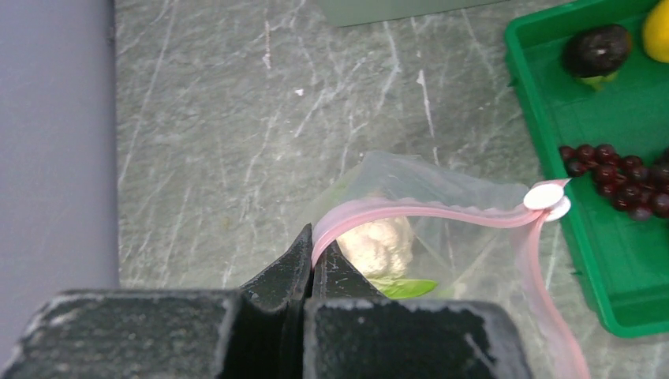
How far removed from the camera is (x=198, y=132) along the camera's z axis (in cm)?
53.9

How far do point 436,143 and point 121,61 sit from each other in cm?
54.9

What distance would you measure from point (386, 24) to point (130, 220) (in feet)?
1.646

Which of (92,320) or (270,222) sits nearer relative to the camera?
(92,320)

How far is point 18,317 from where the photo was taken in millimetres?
410

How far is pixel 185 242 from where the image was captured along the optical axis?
0.520m

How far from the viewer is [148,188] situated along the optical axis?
544 millimetres

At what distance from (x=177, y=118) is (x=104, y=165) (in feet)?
0.483

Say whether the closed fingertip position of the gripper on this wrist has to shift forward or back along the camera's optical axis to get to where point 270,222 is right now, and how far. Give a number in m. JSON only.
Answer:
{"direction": "forward", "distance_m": 0.348}

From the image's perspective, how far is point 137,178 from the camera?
1.807 feet

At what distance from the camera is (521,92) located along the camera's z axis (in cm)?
43.3

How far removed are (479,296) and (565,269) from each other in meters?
0.109

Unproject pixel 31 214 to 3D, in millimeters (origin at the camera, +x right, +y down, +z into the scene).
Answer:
(-395, 30, 441)

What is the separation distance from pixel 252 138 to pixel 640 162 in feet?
1.610

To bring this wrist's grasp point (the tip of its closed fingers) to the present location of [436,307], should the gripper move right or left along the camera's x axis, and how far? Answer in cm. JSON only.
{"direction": "right", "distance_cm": 1.6}

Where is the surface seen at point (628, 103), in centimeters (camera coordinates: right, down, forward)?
(37.1, -11.1, 42.4)

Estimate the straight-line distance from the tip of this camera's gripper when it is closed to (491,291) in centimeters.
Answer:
36.3

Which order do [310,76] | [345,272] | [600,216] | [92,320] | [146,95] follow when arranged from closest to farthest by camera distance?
[92,320]
[345,272]
[600,216]
[310,76]
[146,95]

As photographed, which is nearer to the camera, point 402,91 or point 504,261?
point 504,261

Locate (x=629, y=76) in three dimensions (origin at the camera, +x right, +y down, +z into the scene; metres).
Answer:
(0.375, -0.146, 0.427)

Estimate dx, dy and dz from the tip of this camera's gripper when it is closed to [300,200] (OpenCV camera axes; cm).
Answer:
(-4.1, -0.4, 34.3)

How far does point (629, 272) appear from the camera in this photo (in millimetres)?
401

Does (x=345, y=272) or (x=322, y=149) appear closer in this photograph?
(x=345, y=272)

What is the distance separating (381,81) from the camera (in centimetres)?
49.2

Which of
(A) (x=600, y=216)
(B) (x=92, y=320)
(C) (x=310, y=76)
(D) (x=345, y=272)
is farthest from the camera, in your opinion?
(C) (x=310, y=76)

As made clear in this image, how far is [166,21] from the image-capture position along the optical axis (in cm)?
57.8

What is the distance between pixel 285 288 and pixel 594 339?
18.89 inches
